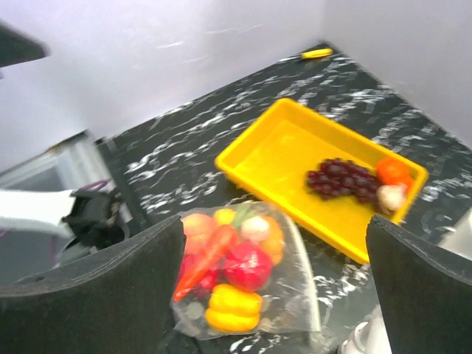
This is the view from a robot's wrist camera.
Input: Along the gripper's axis, how far is the yellow toy pepper at pixel (x=233, y=311) ahead of the jaws? Tell me briefly.
Output: I'd say 8.1 cm.
Input: How far away along the pointing direction is the orange toy carrot at pixel (x=222, y=240) from the gripper fingertips? Tell me briefly.
Output: About 18.7 cm.
Input: If the gripper moves 7 cm in the direction it points, is it still short of the bag at pixel (x=246, y=291), or not? Write 1 for yes and 0 for no.
Output: 1
Input: What lateral offset separates the yellow toy pepper at pixel (x=233, y=311) from the gripper's fingertips? Tell me briefly.
Output: Estimate: 6.7 cm to the left.
